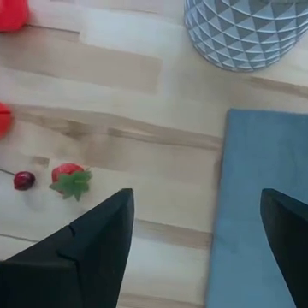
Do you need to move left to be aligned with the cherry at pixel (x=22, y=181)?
Yes
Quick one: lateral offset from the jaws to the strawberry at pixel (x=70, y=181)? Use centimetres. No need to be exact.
11 cm to the left.
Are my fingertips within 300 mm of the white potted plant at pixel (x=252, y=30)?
Yes
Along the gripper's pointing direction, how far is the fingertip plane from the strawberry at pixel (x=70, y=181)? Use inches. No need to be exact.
Approx. 6 in.
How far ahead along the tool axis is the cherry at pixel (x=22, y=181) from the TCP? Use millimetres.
152 mm from the fingertips.
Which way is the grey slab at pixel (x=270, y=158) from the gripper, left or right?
Right, no doubt.
